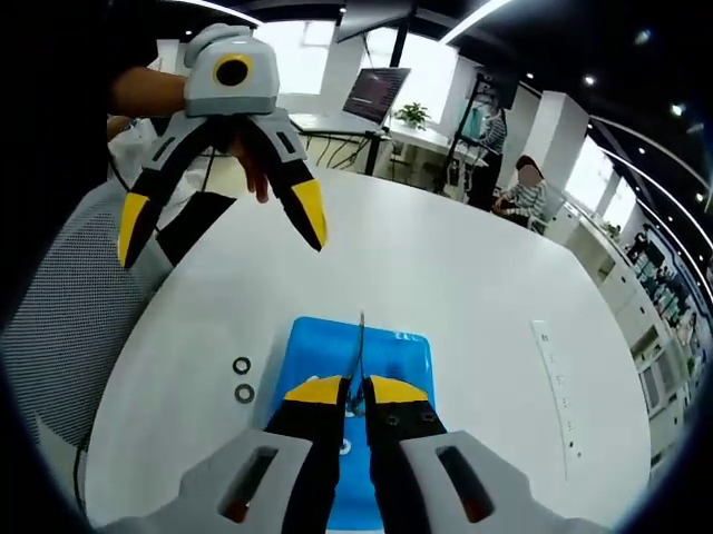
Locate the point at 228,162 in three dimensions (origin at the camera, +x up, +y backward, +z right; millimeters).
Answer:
(1404, -2468, -1667)

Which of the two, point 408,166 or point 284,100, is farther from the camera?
point 284,100

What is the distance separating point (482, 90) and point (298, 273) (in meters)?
1.91

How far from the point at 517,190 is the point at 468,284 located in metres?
1.97

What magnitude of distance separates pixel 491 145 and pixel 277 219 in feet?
5.89

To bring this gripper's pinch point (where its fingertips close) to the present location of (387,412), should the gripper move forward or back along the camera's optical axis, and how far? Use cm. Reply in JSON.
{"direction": "back", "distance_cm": 4.9}

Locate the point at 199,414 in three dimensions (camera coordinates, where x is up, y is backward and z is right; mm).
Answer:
(-129, -147, -143)

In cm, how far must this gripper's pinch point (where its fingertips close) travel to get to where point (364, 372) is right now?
10.0

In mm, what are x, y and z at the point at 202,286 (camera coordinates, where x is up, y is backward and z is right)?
(-19, -251, -198)

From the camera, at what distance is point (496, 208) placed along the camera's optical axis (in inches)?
71.86

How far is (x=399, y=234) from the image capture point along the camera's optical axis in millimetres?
433

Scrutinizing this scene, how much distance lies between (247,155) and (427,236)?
0.36 m

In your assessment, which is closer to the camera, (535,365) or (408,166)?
(535,365)

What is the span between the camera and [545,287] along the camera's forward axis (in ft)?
1.40

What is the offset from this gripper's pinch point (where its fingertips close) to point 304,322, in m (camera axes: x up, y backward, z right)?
(0.019, -0.068, -0.050)

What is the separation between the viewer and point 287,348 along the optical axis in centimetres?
17.6

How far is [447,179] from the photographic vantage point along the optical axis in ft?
6.92

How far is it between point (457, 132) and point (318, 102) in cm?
314.5

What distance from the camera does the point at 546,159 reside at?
2556 mm

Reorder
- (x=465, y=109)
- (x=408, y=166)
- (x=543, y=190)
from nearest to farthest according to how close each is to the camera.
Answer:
(x=465, y=109) → (x=543, y=190) → (x=408, y=166)

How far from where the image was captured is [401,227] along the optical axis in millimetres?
454

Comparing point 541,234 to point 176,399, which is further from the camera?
point 541,234

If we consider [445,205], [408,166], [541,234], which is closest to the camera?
[445,205]

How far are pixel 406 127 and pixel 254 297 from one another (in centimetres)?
269.6

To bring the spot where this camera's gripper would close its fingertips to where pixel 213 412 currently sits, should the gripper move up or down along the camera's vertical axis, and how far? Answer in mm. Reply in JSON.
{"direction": "down", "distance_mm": 65}

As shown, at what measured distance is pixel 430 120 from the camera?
3248mm

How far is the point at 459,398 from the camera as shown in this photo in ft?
0.70
